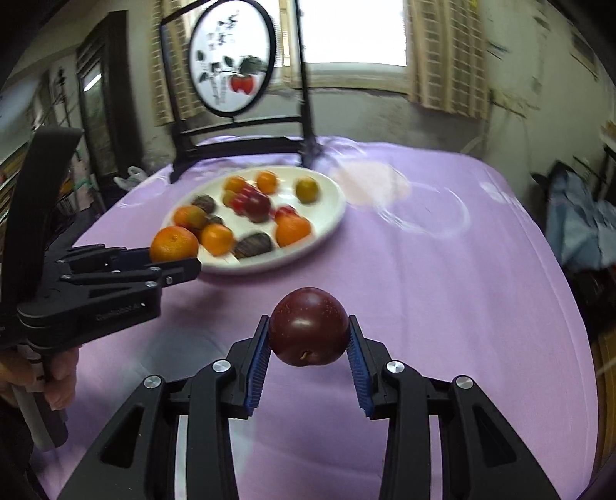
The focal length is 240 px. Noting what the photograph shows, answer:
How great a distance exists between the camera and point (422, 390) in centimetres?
6.0

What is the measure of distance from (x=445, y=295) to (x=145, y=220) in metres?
0.493

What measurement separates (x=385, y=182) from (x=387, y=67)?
79.6cm

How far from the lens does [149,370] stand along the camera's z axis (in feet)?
0.574

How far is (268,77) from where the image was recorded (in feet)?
1.062

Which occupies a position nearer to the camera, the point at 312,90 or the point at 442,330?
the point at 442,330

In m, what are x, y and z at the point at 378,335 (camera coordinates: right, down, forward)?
(0.061, 0.064, 0.196)

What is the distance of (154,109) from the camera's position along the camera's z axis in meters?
0.855

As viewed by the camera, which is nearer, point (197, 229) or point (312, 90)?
point (197, 229)

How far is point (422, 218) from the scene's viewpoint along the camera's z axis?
0.298 metres

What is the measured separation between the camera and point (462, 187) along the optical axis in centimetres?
34.9

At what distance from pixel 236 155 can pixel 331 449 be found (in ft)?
1.856

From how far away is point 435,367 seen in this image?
16.3cm

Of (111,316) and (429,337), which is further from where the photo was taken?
(429,337)

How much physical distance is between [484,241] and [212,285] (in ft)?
1.142

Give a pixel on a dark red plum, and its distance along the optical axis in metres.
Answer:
(309, 332), 0.099 metres

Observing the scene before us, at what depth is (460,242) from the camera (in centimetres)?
26.0

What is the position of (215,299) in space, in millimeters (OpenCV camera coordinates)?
(-100, 39, 236)
